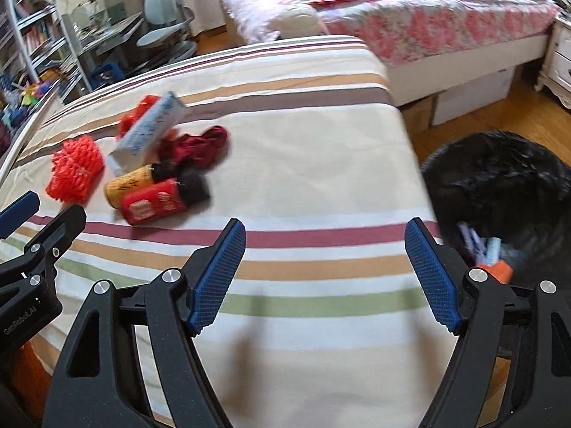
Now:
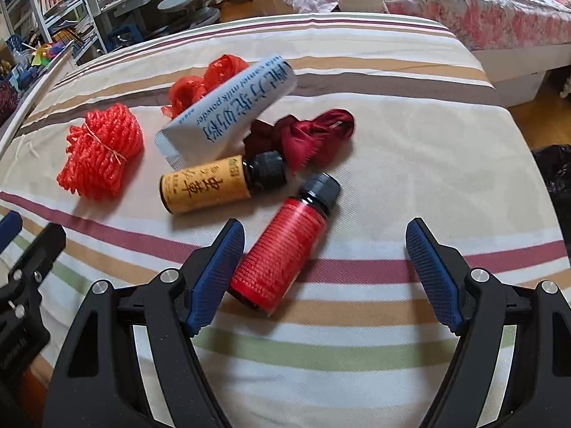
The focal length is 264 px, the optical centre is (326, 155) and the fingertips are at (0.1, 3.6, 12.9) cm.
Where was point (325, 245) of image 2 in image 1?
[185, 220]
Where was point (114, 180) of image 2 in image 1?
[82, 187]
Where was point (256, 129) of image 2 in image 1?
[163, 145]
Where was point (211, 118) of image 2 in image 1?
[133, 140]
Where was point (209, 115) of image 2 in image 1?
[133, 138]
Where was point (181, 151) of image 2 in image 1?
[121, 165]
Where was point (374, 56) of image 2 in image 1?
[275, 78]
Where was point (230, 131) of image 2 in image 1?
[144, 147]
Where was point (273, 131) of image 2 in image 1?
[171, 146]
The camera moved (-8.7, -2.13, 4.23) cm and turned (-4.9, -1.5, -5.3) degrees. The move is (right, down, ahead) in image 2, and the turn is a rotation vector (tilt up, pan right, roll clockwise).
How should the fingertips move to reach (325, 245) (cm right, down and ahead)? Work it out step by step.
In image 1: (185, 220)
Lens distortion: too large to triangulate
Depth ≈ 12.2 cm
Right of the camera = (x - centre x) * depth / focal length = (325 - 326) * 12.2 / 264 = 0.0 cm
Down from the camera = (y - centre y) * depth / focal length = (245 - 155) * 12.2 / 264 = 4.2 cm
From the fingertips = (right, down, depth) - fingertips = (0.0, 4.2, 12.2) - (0.1, 3.6, 12.9) = (-0.1, 0.6, -0.7) cm
Between the fingers? yes
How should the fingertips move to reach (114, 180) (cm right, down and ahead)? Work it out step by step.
In image 1: (82, 187)
Lens distortion: significant, but it mostly cancels in the depth
Corrected for the turn = (82, 187) rotated by (4.9, 1.5, 5.3) degrees = (94, 142)
Parallax in y = 142 - 180 = -38 px
Pixels from centre = 142 - 155 = -13 px
Depth = (focal length * move down - pixels from centre * move ahead) / parallax = (264 * (-2.13) - (-13) * 4.23) / (-38) = (-562.32 - (-54.99)) / (-38) = -507.33 / (-38) = 13.4 cm
Right of the camera ≈ -14.1 cm
Down from the camera ≈ 1.6 cm
From the fingertips = (right, down, depth) - fingertips = (-14.1, 1.6, 13.4) - (0.1, 3.6, 12.9) = (-14.2, -2.0, 0.5) cm
Between the fingers? no
